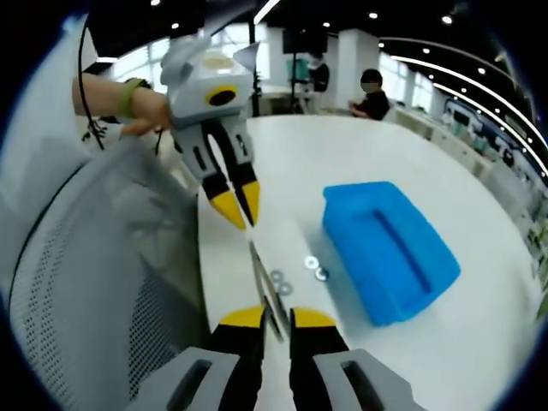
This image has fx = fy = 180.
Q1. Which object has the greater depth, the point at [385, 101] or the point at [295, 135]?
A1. That would be the point at [385, 101].

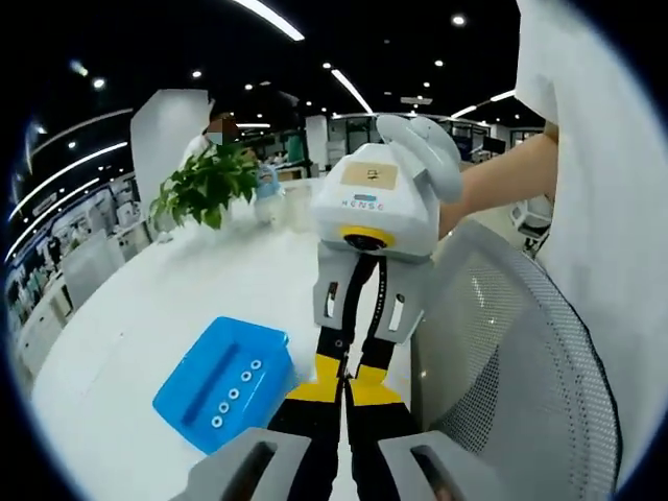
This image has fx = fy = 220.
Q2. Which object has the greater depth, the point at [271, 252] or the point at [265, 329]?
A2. That would be the point at [271, 252].

